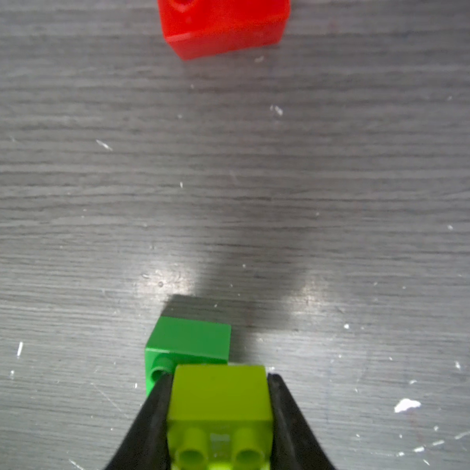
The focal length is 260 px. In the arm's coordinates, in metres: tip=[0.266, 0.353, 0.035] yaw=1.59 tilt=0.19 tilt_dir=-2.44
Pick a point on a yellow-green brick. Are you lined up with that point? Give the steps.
Yellow-green brick: pixel (219, 397)
Going straight down, the gripper lands at: (229, 387)
Gap right in the image: about -0.002 m
Gap up in the image: about 0.011 m (measured parallel to the ground, though from here the point appears below the landing spot)
Image right, in the arm's axes = (cos(yaw), sin(yaw)) = (cos(1.59), sin(1.59)) = (-0.019, 1.000)
Image up, in the arm's axes = (-sin(yaw), cos(yaw)) = (-1.000, -0.019)
Move = gap right * image right + gap up * image up = -0.002 * (-0.019, 1.000) + 0.011 * (-1.000, -0.019) = (-0.011, -0.002) m
Target = tip + move = (0.266, 0.353) + (-0.011, -0.002) = (0.255, 0.351) m
Length of the move = sqrt((-0.011)^2 + (-0.002)^2) = 0.011 m
Lined up (within 0.02 m)? 0.011 < 0.02, so yes
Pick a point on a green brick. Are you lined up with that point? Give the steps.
Green brick: pixel (189, 340)
Going straight down, the gripper lands at: (229, 387)
Gap right in the image: about -0.017 m
Gap up in the image: about 0.010 m
Image right, in the arm's axes = (cos(yaw), sin(yaw)) = (cos(1.59), sin(1.59)) = (-0.019, 1.000)
Image up, in the arm's axes = (-sin(yaw), cos(yaw)) = (-1.000, -0.019)
Move = gap right * image right + gap up * image up = -0.017 * (-0.019, 1.000) + 0.010 * (-1.000, -0.019) = (-0.010, -0.017) m
Target = tip + move = (0.266, 0.353) + (-0.010, -0.017) = (0.256, 0.336) m
Length of the move = sqrt((-0.010)^2 + (-0.017)^2) = 0.01972 m
Lined up (within 0.02 m)? 0.01972 < 0.02, so yes
